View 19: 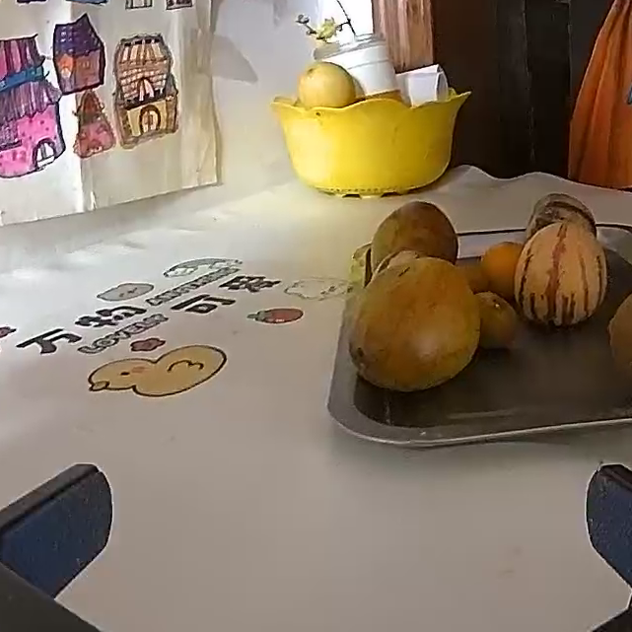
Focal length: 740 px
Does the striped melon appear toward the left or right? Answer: right
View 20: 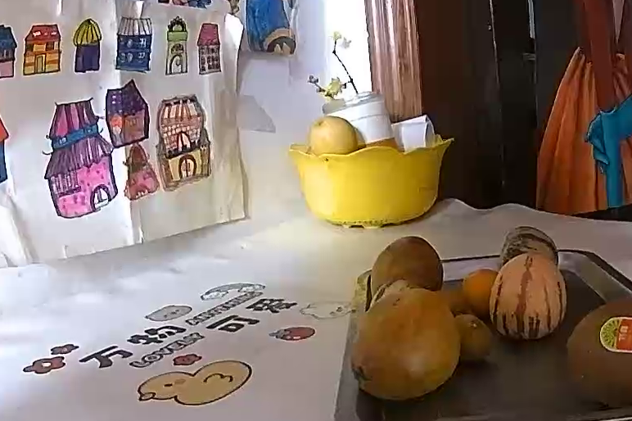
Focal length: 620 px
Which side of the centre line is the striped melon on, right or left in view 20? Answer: right
